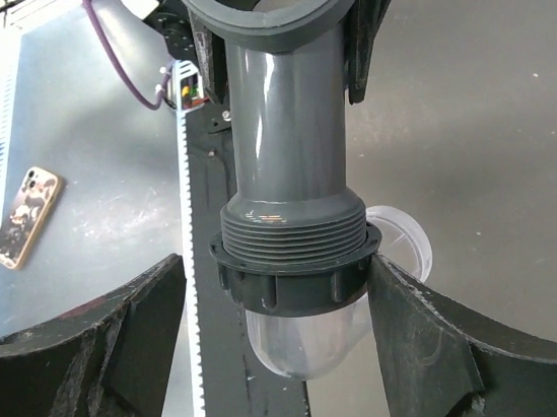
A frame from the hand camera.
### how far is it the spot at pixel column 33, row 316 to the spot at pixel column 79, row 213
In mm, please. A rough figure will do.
The distance is about 154 millimeters.

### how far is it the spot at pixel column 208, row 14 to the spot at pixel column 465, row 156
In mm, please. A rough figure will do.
The distance is about 346 millimeters.

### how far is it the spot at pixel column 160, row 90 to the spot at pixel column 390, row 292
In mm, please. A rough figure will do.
The distance is about 524 millimeters.

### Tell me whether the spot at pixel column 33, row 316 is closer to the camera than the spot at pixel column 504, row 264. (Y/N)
N

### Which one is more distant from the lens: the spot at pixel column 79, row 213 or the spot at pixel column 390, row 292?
The spot at pixel column 79, row 213, I'd say.

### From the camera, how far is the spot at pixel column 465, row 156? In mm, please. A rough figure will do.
Around 391 millimeters.

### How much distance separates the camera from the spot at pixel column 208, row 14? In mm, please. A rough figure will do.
Looks like 113 millimeters.

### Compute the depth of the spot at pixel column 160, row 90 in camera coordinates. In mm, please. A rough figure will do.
I'd say 563 millimeters.

